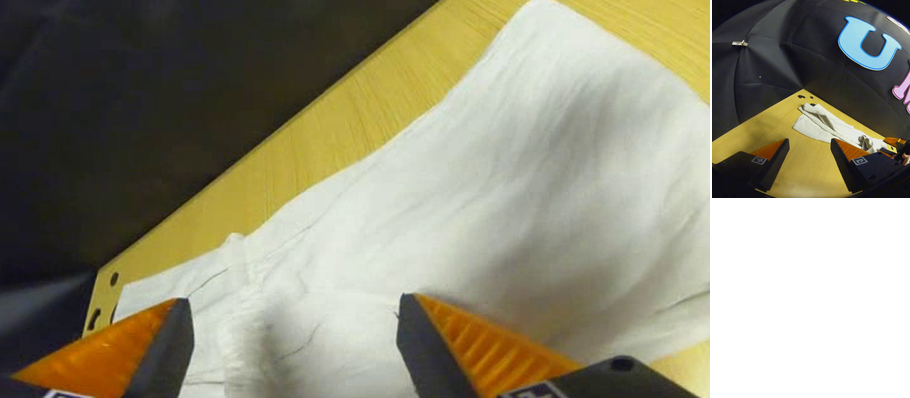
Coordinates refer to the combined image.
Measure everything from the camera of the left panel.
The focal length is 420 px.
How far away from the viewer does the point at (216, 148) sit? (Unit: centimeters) I'd say 38.5 centimeters.
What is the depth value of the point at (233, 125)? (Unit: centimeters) About 36.8 centimeters from the camera.
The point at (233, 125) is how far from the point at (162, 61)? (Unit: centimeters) Close to 10.6 centimeters.
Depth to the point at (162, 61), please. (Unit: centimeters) It's roughly 27.8 centimeters from the lens.
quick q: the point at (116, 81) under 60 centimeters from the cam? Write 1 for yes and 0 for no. 1
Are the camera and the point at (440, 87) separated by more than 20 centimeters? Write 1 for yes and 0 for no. 1
